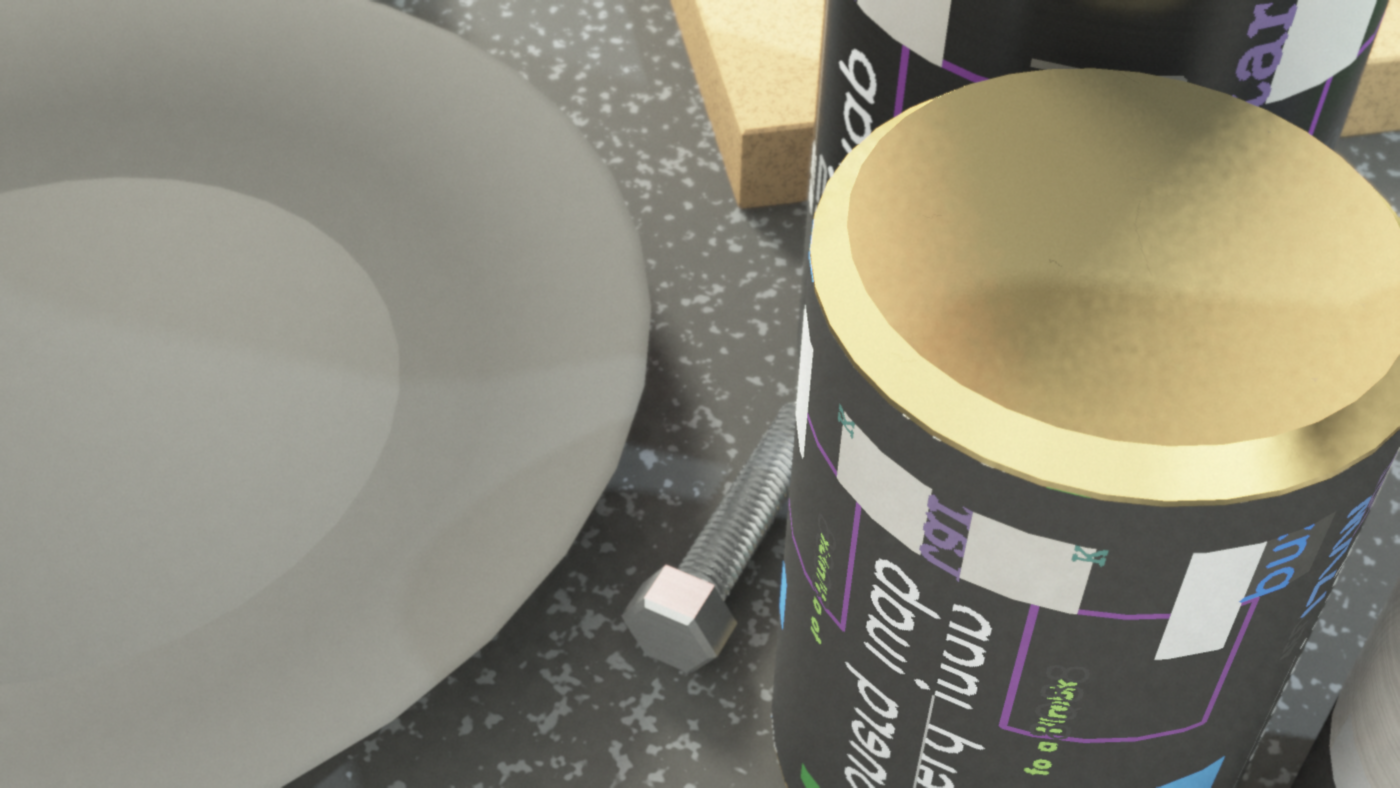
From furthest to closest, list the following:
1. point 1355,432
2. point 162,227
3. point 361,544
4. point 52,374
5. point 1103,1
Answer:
point 162,227
point 52,374
point 361,544
point 1103,1
point 1355,432

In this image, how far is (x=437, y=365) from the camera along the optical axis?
0.328 m

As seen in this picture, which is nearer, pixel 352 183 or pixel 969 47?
pixel 969 47

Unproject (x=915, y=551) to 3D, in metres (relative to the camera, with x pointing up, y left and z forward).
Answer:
(-0.018, -0.025, 0.199)

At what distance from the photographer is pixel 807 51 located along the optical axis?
374mm

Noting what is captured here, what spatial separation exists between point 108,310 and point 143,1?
0.274ft

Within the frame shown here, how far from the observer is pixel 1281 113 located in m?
0.249

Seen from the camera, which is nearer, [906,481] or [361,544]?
[906,481]

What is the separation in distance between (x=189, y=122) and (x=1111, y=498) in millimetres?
259

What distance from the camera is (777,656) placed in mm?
263

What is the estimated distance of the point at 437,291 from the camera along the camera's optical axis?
34.0 centimetres

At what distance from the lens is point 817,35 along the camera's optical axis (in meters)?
0.378

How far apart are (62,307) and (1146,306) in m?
0.232

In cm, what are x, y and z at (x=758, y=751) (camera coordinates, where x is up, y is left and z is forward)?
(-5.8, -1.0, 27.8)

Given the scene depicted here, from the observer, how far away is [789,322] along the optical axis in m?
0.347

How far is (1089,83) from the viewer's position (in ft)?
0.724

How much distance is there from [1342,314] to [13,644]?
0.216 m
